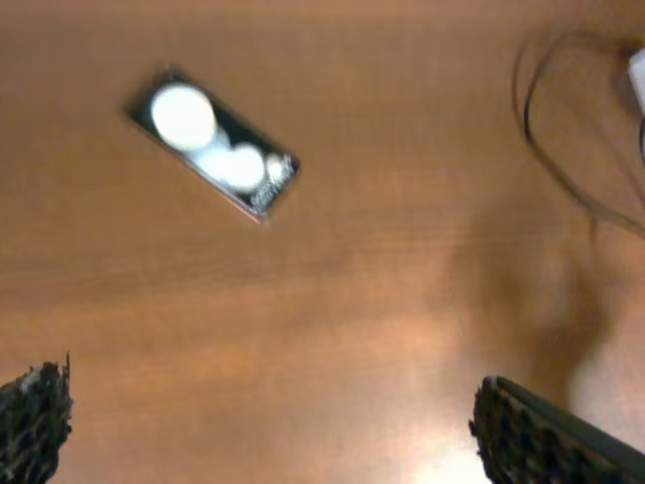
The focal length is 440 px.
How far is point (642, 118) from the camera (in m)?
0.54
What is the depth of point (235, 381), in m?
0.38
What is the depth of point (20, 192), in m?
0.38
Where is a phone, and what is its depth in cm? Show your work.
Location: (247, 167)
Endpoints: (146, 91), (281, 192)
Apparent span = √((281 - 146)² + (192 - 91)²) = 169 px
Physical span ≈ 16.4 cm
Distance = focal length × physical span / apparent span = 440 × 16.4 / 169 = 42.7 cm
